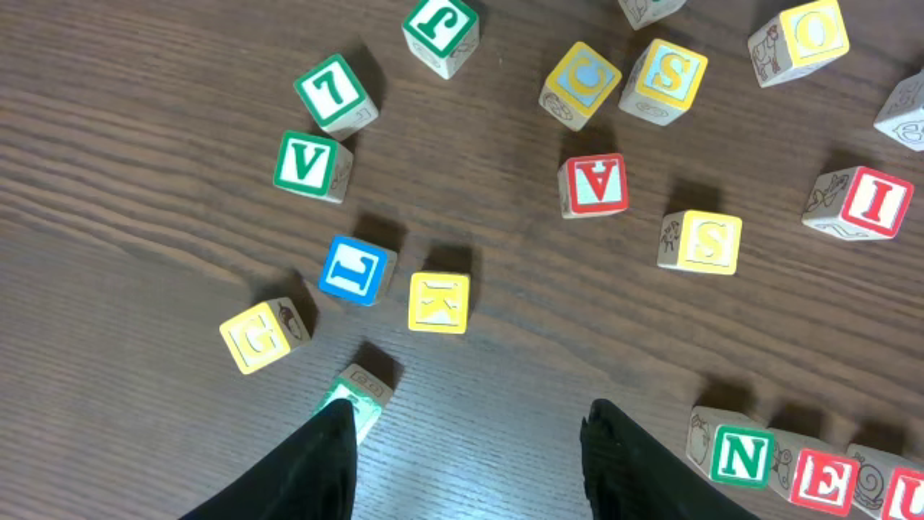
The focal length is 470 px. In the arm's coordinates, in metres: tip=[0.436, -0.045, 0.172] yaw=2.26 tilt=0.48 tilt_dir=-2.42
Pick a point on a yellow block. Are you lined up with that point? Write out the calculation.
Yellow block: pixel (438, 305)
Spot straight below the gripper: (467, 332)
Offset right in the image ≈ -0.015 m
Offset up in the image ≈ 0.013 m
Image right, in the arm's axes = (cos(yaw), sin(yaw)) = (cos(2.26), sin(2.26)) = (-0.636, 0.772)
Image up, in the arm's axes = (-sin(yaw), cos(yaw)) = (-0.772, -0.636)
Move = offset right × image right + offset up × image up = -0.015 × (-0.636, 0.772) + 0.013 × (-0.772, -0.636) = (0.000, -0.020) m
Goal = tip + move = (0.436, -0.045) + (0.000, -0.020) = (0.436, -0.065) m
Length of the move = √(0.000² + (-0.020)²) = 0.02000 m
Lined up (within 0.02 m)? 0.02000 ≥ 0.02, so no
